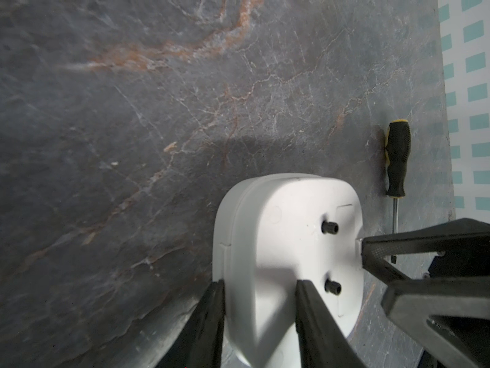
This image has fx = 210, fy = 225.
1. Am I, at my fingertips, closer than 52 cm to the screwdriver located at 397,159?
yes
